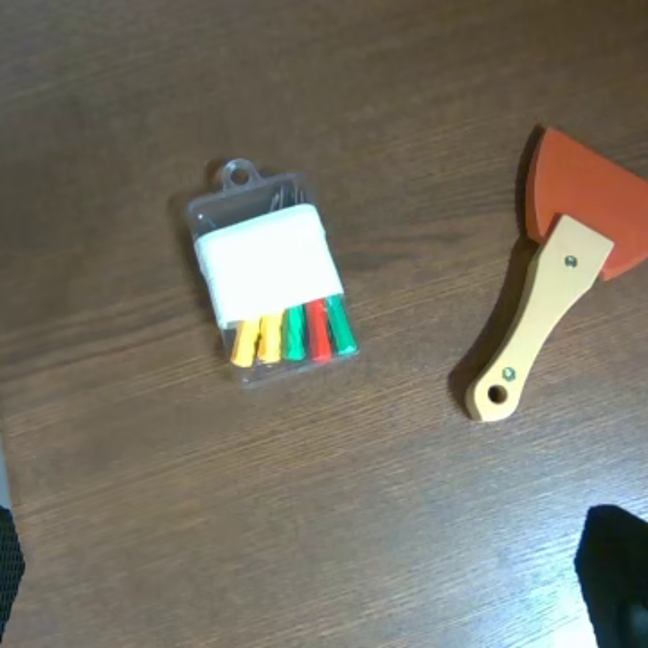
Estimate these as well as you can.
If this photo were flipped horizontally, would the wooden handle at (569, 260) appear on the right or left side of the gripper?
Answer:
Left
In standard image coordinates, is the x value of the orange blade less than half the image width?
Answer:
No
